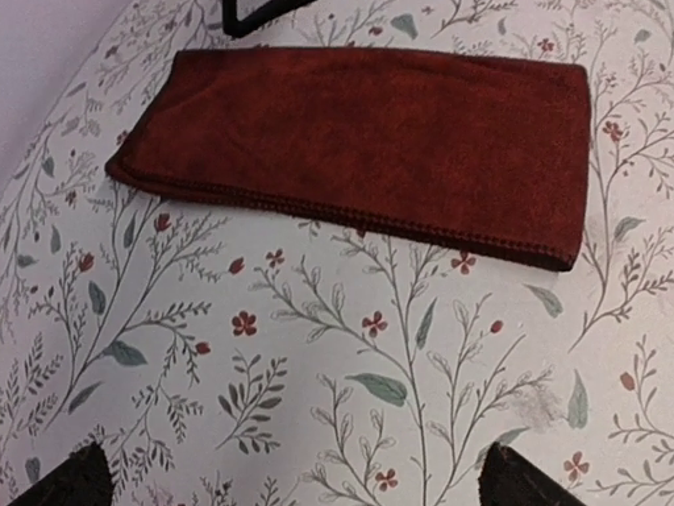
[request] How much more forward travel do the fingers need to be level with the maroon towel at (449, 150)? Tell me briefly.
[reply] Something like 203 mm.
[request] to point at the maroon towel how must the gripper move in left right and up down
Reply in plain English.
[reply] Needs 95 mm right and 30 mm up to point at the maroon towel.
